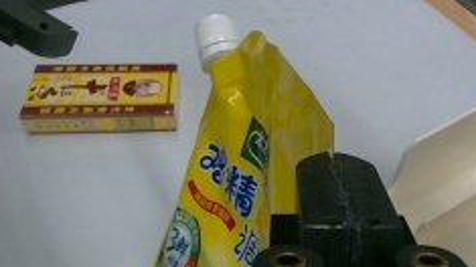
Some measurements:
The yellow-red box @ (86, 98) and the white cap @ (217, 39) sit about 21 cm from each other.
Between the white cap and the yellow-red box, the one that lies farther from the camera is the yellow-red box.
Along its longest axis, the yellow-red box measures 12 cm.
